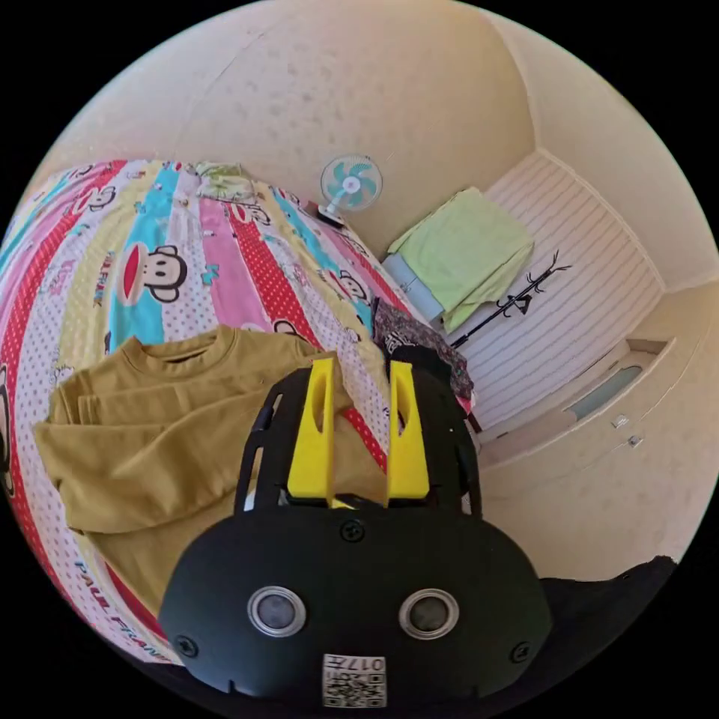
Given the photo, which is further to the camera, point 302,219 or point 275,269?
point 302,219

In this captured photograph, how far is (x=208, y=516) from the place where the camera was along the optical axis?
0.190 meters

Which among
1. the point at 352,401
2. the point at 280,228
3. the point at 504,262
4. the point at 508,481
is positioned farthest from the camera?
the point at 504,262

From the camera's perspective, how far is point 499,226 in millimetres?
1628

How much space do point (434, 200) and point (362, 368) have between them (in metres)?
2.244

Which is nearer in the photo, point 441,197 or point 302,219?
point 302,219

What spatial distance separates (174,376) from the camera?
0.808 feet

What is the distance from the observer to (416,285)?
2059mm

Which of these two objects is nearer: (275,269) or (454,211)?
(275,269)

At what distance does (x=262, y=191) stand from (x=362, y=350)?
1.164 meters

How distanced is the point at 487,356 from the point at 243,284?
99.71 inches

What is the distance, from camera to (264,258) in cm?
60.2

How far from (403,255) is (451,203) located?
834mm

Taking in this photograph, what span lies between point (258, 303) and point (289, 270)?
231mm

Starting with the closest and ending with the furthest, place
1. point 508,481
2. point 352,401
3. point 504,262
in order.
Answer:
point 352,401 → point 508,481 → point 504,262

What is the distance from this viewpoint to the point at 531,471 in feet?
3.516

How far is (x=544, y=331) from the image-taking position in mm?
1826

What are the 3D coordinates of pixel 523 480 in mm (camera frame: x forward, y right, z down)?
(1046, 1076, 753)

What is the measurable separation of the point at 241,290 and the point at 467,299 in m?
2.077

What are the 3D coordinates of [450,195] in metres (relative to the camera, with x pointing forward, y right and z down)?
(1.749, 0.965, -1.881)

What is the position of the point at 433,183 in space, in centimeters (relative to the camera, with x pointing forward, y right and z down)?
(153.1, 69.1, -179.9)

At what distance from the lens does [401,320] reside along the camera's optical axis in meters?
0.874

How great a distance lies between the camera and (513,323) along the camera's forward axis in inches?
78.24
